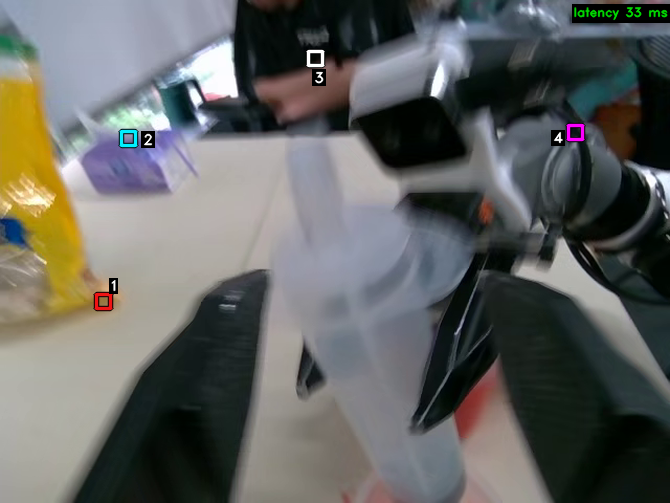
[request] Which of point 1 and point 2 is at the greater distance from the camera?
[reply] point 2
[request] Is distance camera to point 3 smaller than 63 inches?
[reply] yep
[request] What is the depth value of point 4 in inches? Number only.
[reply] 9.2
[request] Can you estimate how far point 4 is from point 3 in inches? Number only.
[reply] 39.0
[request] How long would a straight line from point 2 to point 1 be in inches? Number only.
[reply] 10.3
